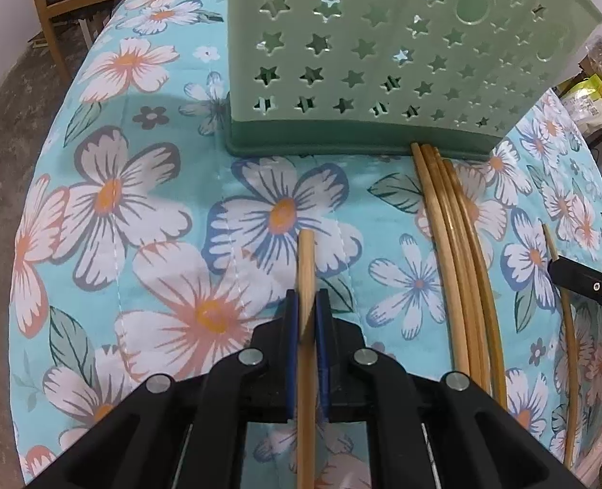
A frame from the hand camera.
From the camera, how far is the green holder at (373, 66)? Estimated at 10.3 centimeters.
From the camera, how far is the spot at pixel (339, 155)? Estimated at 14.5 centimeters.
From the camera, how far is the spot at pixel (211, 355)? Estimated at 10.3 centimeters.
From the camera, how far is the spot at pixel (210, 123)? Estimated at 13.8 centimeters.
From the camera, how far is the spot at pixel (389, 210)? Estimated at 13.9 centimeters.
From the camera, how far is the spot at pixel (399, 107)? Estimated at 12.7 centimeters.
